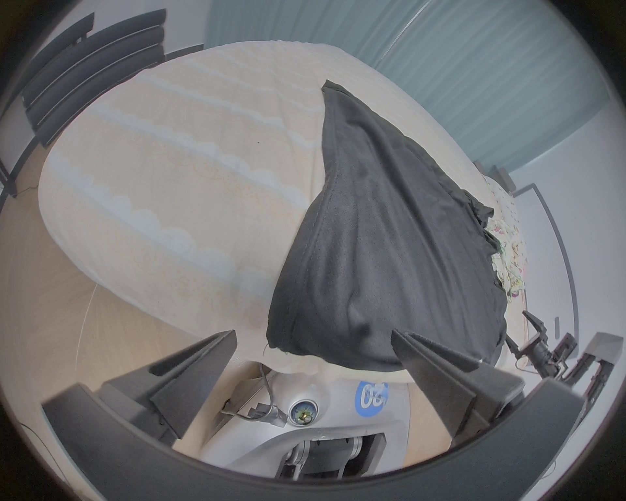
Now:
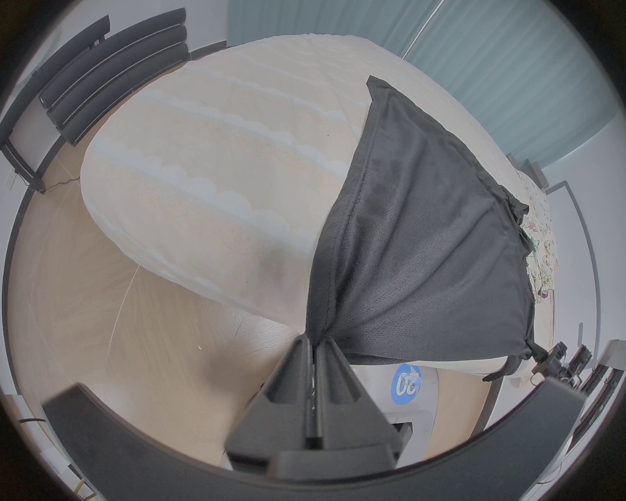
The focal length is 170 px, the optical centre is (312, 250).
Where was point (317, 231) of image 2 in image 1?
[226, 250]
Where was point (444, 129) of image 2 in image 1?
[403, 135]
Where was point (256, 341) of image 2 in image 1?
hidden
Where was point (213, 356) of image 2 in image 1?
hidden
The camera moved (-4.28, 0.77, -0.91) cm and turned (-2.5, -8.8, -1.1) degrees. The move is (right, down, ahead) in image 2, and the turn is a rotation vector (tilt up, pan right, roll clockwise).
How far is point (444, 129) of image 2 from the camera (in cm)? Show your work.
In image 1: (403, 135)
Lens distortion: too large to triangulate
Depth by eye ≈ 23.8 cm
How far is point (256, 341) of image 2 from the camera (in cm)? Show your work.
In image 1: hidden, so can't triangulate
Depth by eye ≈ 46.3 cm
